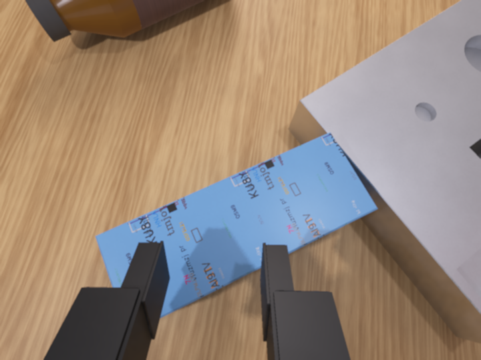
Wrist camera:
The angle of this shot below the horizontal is 73 deg.
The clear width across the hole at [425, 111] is 0.5 inches.
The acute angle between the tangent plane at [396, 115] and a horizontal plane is 0 deg.
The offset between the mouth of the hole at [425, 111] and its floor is 0.2 inches.
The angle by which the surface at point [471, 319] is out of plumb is 0 deg.
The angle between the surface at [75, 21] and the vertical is 4 deg.
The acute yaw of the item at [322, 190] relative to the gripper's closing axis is 27 deg.
